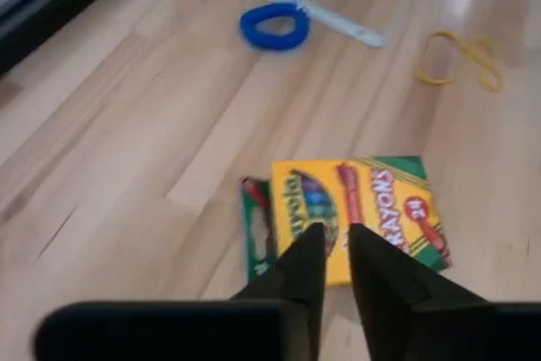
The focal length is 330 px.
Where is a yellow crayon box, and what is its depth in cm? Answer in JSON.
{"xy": [370, 191], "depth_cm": 19.4}
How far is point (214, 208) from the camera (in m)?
0.198
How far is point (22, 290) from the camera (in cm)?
16.3
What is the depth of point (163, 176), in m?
0.200
